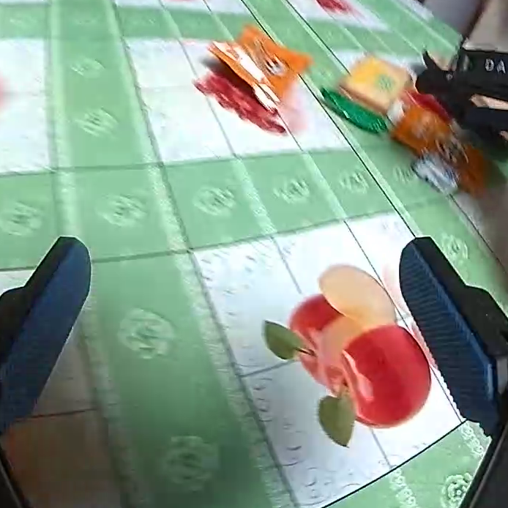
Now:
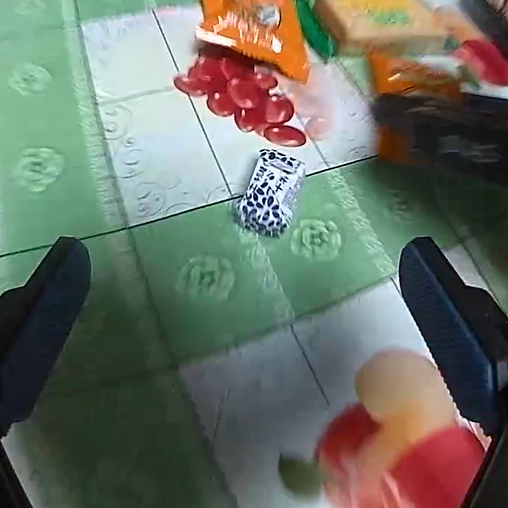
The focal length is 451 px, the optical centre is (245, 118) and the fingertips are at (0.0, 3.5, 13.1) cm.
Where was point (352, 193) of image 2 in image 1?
[318, 168]
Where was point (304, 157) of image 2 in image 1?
[284, 142]
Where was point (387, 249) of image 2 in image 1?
[342, 204]
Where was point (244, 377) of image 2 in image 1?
[239, 264]
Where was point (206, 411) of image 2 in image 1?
[212, 283]
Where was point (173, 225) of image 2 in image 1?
[194, 167]
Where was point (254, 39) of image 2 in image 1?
[253, 69]
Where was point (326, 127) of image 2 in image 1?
[302, 127]
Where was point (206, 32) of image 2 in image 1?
[218, 58]
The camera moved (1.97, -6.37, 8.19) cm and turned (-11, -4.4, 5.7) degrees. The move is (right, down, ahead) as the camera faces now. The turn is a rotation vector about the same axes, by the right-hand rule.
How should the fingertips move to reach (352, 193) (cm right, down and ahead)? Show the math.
Match in image 1: (318, 168)
Lens distortion: small
With the camera's turn undone = (318, 168) rotated by (11, 4.4, -5.7) degrees = (354, 72)
Disparity in y = 72 - 193 = -121 px
Pixels from centre = 72 - 118 = -46 px
Depth = (focal length * move down - pixels from centre * move ahead) / disparity = (451 * (-6.37) - (-46) * 8.19) / (-121) = (-2872.87 - (-376.74)) / (-121) = -2496.13 / (-121) = 20.6 cm
Right of the camera ≈ 5.0 cm
Down from the camera ≈ 3.6 cm
Offset = (right, down, depth) - fingertips = (5.0, 3.6, 20.6) - (0.0, 3.5, 13.1) = (5.0, 0.1, 7.5) cm
Between the fingers? no
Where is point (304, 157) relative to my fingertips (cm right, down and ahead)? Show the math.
Match in image 1: (284, 142)
Lens distortion: small
With the camera's turn undone = (284, 142) rotated by (11, 4.4, -5.7) degrees = (318, 49)
Disparity in y = 49 - 157 = -108 px
Pixels from centre = 49 - 118 = -69 px
Depth = (focal length * move down - pixels from centre * move ahead) / disparity = (451 * (-6.37) - (-69) * 8.19) / (-108) = (-2872.87 - (-565.11)) / (-108) = -2307.76 / (-108) = 21.4 cm
Right of the camera = (x - centre x) * depth / focal length = (304 - 245) * 21.4 / 451 = 2.8 cm
Down from the camera = (y - centre y) * depth / focal length = (157 - 118) * 21.4 / 451 = 1.9 cm
Offset = (right, down, depth) - fingertips = (2.8, 1.9, 21.4) - (0.0, 3.5, 13.1) = (2.8, -1.6, 8.3) cm
Between the fingers? no
